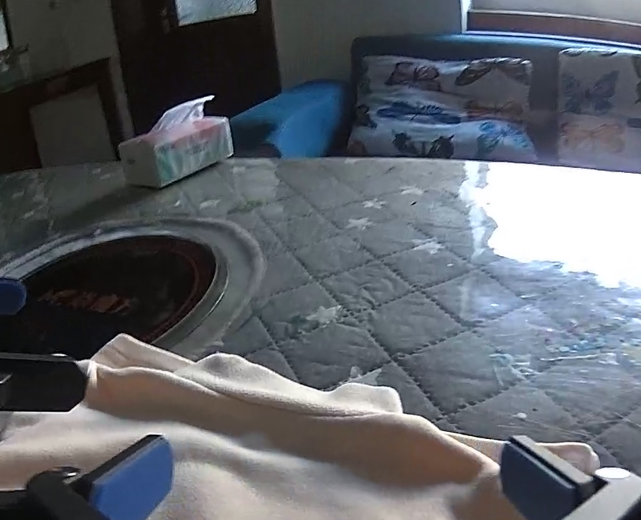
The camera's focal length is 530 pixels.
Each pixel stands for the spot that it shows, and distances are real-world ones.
Distance (the spot at (x=140, y=101), the spot at (x=192, y=120)): 217 centimetres
sensor-to-spot at (x=192, y=120) distance: 66 centimetres
the spot at (x=153, y=414) camera range: 25 centimetres
the spot at (x=140, y=101) camera distance: 258 centimetres
the spot at (x=429, y=462) to the spot at (x=124, y=57) dist: 271 centimetres
Euclidean distance the spot at (x=153, y=414) to the spot at (x=438, y=492): 14 centimetres
